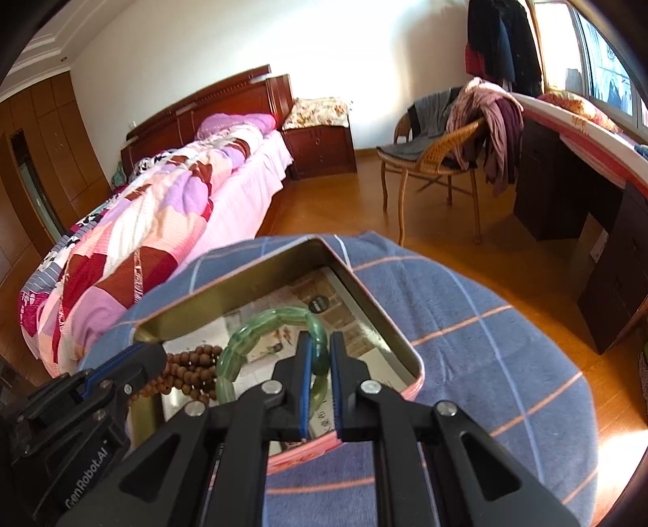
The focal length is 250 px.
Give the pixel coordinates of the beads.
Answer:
[190,369]

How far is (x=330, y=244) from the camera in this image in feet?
0.945

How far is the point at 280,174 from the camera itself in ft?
5.263

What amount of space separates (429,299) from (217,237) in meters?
0.842

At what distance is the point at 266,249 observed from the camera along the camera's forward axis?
0.300m

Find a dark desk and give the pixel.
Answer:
(587, 202)

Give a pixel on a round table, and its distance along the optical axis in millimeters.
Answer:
(486, 324), 165 millimeters

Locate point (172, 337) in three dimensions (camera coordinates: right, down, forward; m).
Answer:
(-0.148, 0.062, 0.219)

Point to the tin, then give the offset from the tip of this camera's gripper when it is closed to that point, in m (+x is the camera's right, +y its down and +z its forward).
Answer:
[227, 283], offset (-0.080, -0.031, 0.083)

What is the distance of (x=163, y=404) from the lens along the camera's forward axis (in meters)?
0.170

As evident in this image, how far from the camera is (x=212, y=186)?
94.1cm

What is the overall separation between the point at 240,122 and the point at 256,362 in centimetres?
189.2

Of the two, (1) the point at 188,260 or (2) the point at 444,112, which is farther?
(2) the point at 444,112

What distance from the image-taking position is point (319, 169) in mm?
1940

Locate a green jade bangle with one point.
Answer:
(259, 328)

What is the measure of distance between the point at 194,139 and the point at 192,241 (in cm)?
165.5

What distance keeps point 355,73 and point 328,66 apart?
0.244 meters

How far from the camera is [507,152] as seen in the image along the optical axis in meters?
0.645

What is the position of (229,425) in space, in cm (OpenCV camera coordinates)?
(-2.6, 4.4, 6.2)

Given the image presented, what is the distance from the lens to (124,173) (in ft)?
6.866

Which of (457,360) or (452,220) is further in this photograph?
(452,220)

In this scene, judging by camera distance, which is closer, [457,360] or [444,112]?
[457,360]
